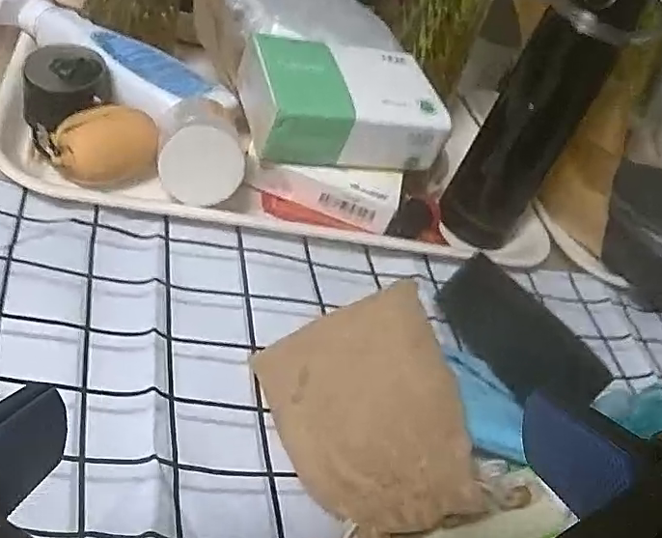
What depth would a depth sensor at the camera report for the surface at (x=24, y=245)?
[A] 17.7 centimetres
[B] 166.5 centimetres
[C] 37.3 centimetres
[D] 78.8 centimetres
C
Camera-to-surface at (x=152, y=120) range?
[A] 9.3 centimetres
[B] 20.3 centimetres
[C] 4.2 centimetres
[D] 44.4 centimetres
D
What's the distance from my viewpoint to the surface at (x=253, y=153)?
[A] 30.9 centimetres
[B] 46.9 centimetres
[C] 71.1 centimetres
B
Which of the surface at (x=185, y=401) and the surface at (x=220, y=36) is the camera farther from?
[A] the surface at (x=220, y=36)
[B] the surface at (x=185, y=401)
A
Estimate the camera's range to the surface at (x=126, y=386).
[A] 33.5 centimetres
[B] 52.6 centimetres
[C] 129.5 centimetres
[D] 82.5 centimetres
A
